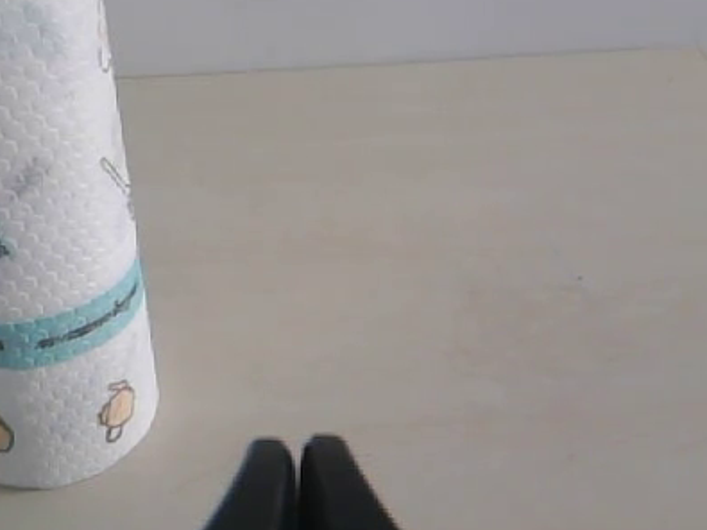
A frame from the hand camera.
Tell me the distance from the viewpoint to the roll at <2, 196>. approximately 26.6cm
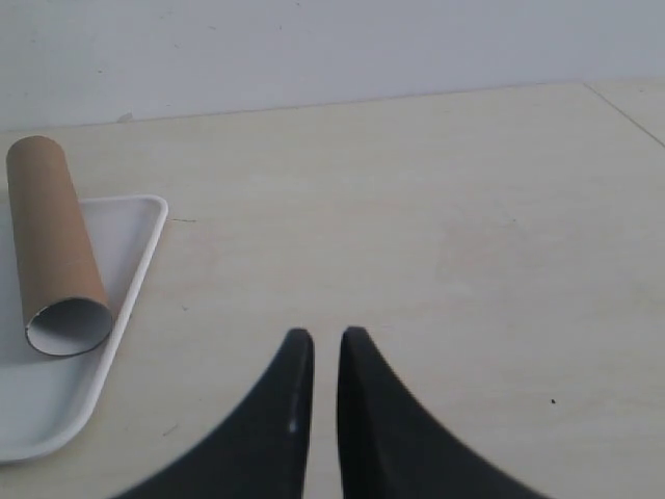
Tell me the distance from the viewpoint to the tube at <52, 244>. approximately 37.0cm
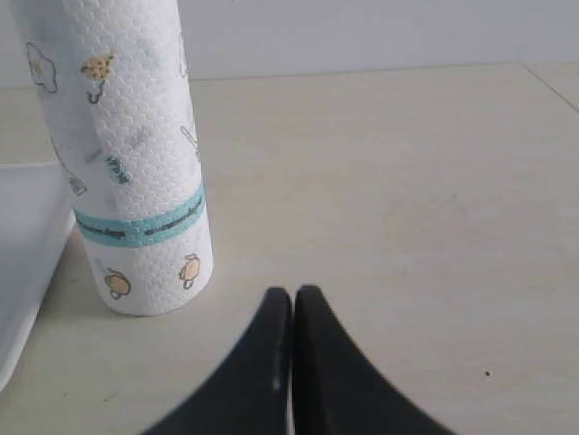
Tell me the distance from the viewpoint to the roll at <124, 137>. approximately 26.8cm
